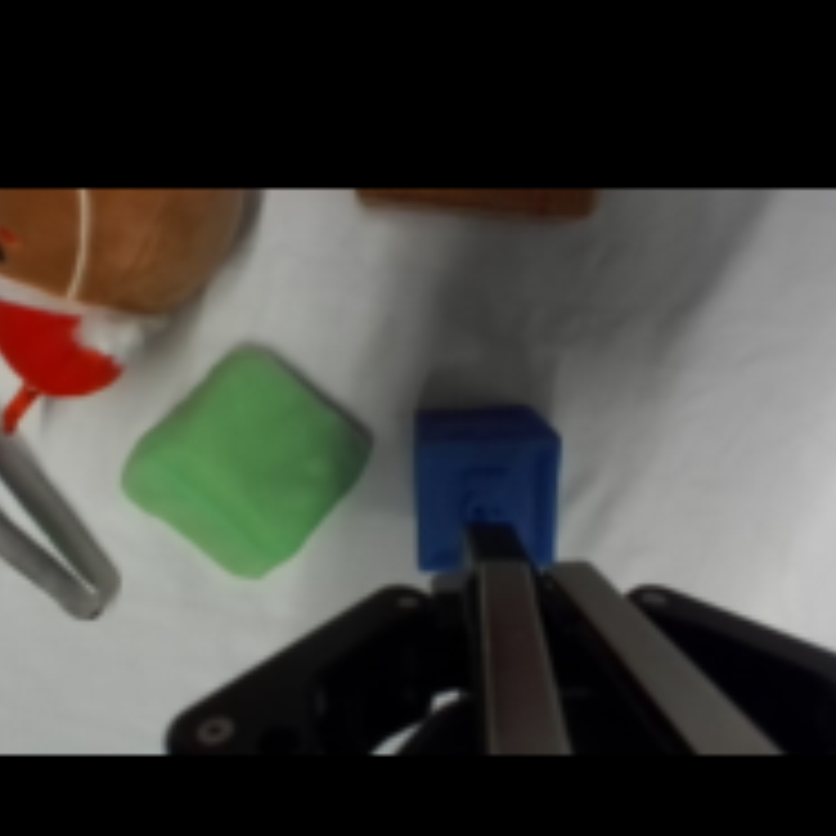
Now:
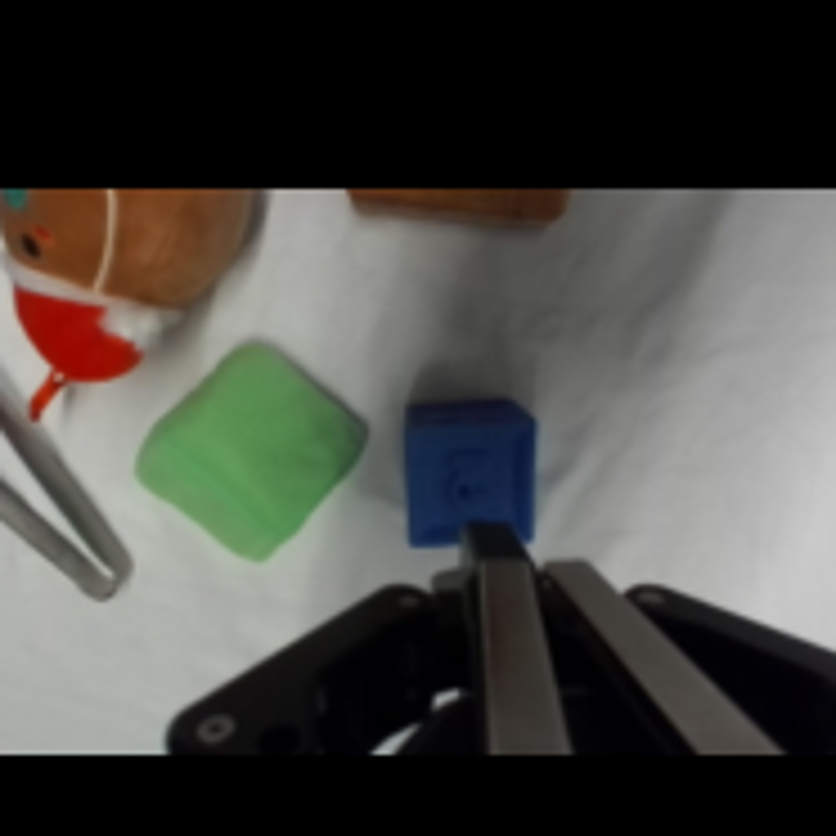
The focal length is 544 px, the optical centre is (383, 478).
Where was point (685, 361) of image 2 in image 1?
[715, 368]
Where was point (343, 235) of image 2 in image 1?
[346, 230]
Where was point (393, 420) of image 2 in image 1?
[400, 429]
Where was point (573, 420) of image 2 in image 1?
[592, 430]
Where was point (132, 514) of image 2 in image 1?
[120, 529]
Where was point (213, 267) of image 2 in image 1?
[202, 268]
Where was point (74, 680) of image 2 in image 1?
[62, 699]
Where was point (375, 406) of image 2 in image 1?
[380, 415]
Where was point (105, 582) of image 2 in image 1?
[91, 600]
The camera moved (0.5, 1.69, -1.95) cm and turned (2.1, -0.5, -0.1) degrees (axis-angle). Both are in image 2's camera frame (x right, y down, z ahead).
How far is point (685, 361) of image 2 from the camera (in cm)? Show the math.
Match in image 1: (715, 368)
Lens distortion: small
Without the rotation = (715, 368) rotated by (-2.1, 0.5, 0.1) degrees = (719, 389)
Disparity in x = 719 − 685 = 34 px
Pixels from centre = 719 − 383 = 336 px
Depth = (focal length × move right − pixels from centre × move ahead) ÷ disparity = (544 × 0.5 − 336 × (-1.95)) ÷ 34 = (272 − (-655.2)) ÷ 34 = 927.2 ÷ 34 = 27.3 cm
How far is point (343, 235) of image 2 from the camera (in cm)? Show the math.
Match in image 1: (346, 230)
Lens distortion: small
Without the rotation = (346, 230) rotated by (-2.1, 0.5, 0.1) degrees = (352, 254)
Disparity in y = 254 − 235 = 19 px
Pixels from centre = 254 − 478 = -224 px
Depth = (focal length × move down − pixels from centre × move ahead) ÷ disparity = (544 × 1.69 − (-224) × (-1.95)) ÷ 19 = (919.36 − 436.8) ÷ 19 = 482.56 ÷ 19 = 25.4 cm
